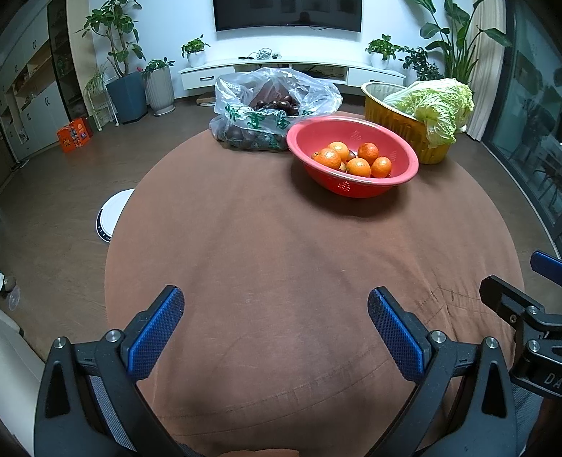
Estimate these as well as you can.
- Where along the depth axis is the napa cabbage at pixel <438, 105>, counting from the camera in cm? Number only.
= 23.9
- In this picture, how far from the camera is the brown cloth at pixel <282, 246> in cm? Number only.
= 24.7
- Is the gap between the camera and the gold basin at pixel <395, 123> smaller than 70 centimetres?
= yes
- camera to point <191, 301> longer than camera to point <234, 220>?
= no
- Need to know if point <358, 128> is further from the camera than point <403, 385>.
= yes
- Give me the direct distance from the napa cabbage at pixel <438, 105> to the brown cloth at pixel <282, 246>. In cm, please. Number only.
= 31.6
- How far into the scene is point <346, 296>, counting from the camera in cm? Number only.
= 20.6
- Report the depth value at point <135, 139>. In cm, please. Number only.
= 155.1
